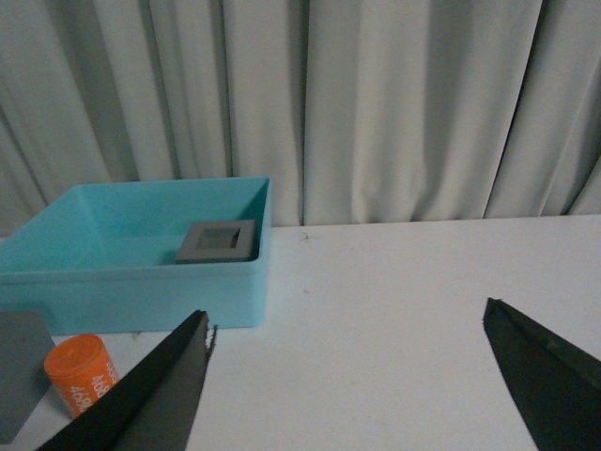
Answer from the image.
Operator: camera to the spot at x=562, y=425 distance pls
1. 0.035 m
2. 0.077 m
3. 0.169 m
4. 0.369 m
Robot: 2
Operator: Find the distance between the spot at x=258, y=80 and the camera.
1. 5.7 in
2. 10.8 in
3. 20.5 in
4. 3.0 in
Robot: 3
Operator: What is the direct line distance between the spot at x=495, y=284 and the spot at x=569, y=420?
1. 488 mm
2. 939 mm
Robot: 1
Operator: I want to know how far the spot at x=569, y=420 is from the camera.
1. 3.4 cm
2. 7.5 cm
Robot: 2
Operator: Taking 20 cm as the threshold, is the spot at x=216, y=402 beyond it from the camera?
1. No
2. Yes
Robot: 2
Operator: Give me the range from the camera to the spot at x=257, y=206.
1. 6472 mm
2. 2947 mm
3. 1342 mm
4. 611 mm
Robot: 4
